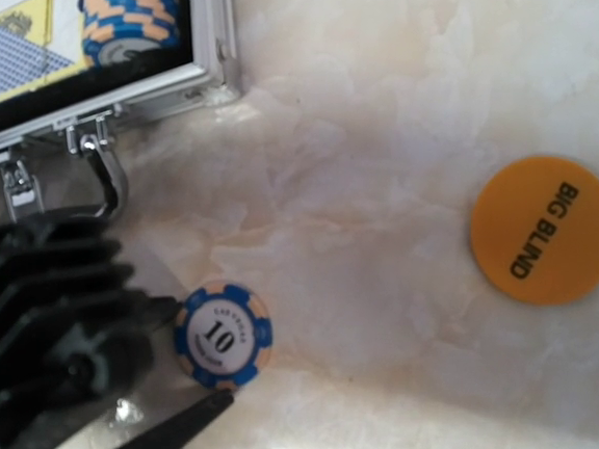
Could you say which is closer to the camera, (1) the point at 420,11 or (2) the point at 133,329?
(2) the point at 133,329

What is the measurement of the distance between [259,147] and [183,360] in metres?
0.087

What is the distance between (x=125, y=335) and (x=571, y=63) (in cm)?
16.7

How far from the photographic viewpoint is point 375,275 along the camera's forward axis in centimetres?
18.1

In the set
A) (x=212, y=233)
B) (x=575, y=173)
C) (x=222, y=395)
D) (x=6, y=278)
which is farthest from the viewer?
(x=212, y=233)

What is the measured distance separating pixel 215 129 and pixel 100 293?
0.456 feet

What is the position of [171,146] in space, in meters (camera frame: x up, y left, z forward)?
(0.032, 0.053, 0.213)

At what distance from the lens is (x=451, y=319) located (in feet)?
0.563

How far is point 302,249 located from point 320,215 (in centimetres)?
1.4

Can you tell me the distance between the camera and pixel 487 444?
16.3cm

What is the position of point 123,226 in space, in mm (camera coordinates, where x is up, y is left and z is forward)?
(-1, 74, 216)

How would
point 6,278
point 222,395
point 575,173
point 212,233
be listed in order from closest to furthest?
point 6,278 < point 575,173 < point 222,395 < point 212,233

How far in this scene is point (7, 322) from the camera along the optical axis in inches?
2.60

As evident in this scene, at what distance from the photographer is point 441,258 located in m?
0.175

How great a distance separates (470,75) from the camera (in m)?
0.178

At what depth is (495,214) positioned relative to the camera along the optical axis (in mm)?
168

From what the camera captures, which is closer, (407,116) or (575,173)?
(575,173)

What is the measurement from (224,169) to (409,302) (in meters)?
0.086

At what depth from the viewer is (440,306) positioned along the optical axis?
0.173 metres

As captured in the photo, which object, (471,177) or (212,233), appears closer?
(471,177)

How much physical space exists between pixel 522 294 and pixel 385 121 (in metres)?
0.076

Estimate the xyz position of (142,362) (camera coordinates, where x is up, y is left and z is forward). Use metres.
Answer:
(-0.021, 0.024, 0.077)

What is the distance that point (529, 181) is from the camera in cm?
16.6
